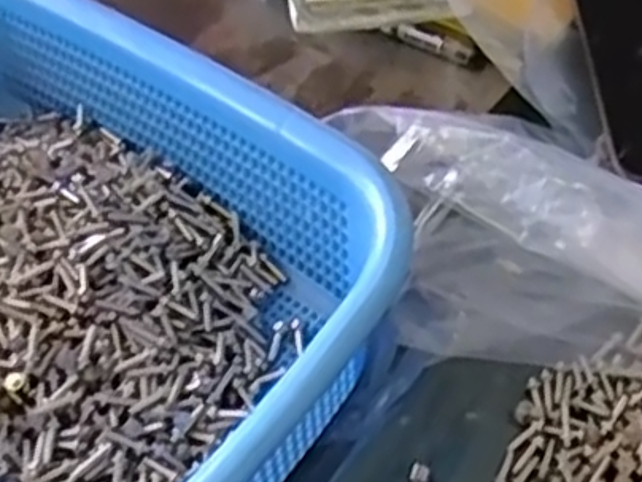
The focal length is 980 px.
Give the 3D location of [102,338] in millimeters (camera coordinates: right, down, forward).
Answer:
(-74, 33, 341)

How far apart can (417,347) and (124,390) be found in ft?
0.326

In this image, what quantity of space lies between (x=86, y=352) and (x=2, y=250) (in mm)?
51

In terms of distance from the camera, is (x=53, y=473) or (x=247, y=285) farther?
(x=247, y=285)

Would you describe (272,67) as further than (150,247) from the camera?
Yes

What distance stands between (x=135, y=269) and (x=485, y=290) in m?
0.124

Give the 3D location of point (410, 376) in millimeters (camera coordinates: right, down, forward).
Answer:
(30, 45, 327)

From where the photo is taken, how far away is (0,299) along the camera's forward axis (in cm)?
34.7

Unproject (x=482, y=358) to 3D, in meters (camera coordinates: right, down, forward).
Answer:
(0.054, 0.039, 0.327)

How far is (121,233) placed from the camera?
0.359 meters

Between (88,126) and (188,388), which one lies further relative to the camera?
(88,126)

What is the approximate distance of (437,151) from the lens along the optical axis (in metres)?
0.316

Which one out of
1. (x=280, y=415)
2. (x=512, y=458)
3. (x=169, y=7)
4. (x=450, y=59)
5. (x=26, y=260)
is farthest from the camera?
(x=169, y=7)

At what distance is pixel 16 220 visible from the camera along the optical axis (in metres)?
0.364

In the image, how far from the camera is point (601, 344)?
0.334 m

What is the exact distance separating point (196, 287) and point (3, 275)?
67mm

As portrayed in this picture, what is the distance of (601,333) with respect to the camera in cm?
33.6

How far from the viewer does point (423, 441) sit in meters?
0.324

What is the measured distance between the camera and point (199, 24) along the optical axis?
45.1 cm

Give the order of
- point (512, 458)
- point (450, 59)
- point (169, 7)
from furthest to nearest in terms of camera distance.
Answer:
point (169, 7), point (450, 59), point (512, 458)

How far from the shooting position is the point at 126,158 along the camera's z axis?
39.5 cm

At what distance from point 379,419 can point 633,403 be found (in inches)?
3.28

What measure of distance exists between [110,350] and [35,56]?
5.94 inches
